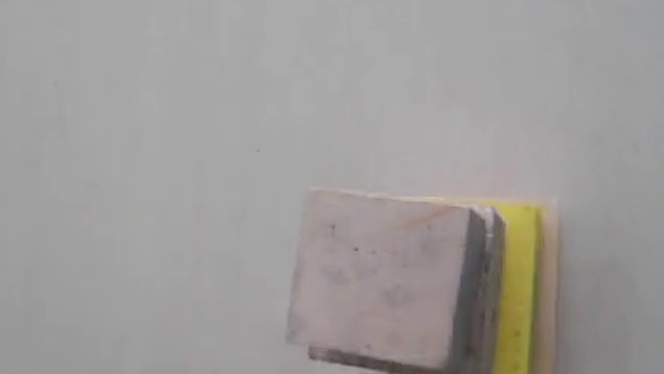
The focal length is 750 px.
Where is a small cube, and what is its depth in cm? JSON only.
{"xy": [386, 282], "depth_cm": 17.6}
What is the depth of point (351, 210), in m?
0.18
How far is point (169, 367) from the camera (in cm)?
44.9
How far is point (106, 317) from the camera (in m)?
0.47
